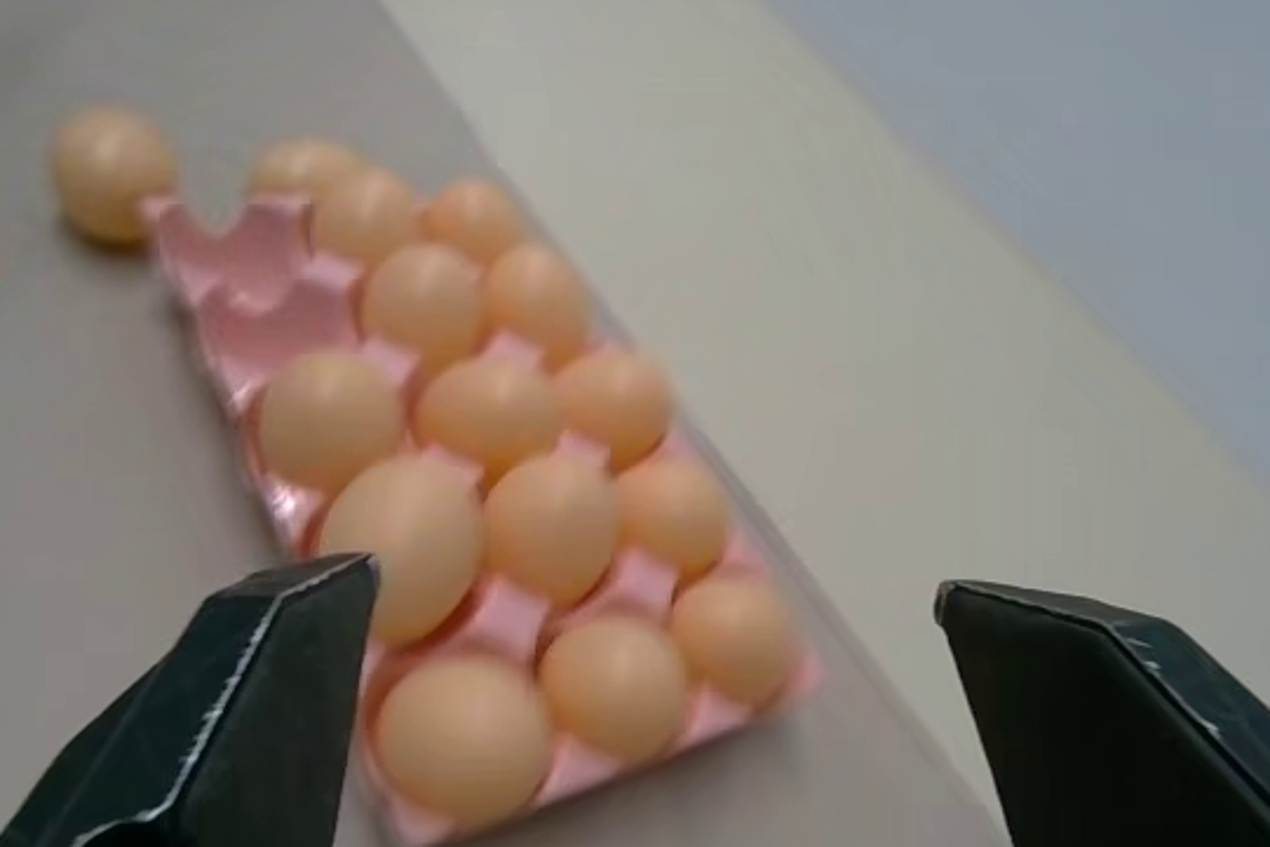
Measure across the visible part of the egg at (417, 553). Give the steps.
Actual span ~ 4.2 cm
Endpoints: (362, 472), (454, 608)
Span in the image = sqrt((454 - 362)**2 + (608 - 472)**2) = 164 px
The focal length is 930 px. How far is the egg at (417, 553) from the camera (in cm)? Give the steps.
Depth = focal length * actual span / span in the image = 930 * 4.2 / 164 = 23.8 cm
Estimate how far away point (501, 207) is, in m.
0.34
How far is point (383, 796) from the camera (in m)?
0.22
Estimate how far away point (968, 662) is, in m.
0.10
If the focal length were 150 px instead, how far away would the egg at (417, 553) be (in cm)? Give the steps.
Depth = focal length * actual span / span in the image = 150 * 4.2 / 164 = 3.8 cm
